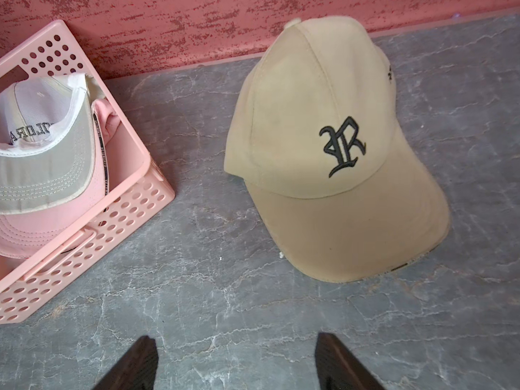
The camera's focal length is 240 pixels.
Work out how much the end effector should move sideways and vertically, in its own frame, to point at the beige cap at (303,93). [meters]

Right by 0.059 m, then up by 0.080 m.

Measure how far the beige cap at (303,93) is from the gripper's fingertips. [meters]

0.193 m.

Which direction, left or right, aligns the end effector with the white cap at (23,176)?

Left.

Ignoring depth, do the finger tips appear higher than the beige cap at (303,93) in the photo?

No.

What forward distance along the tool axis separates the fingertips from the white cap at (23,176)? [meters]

0.236 m.

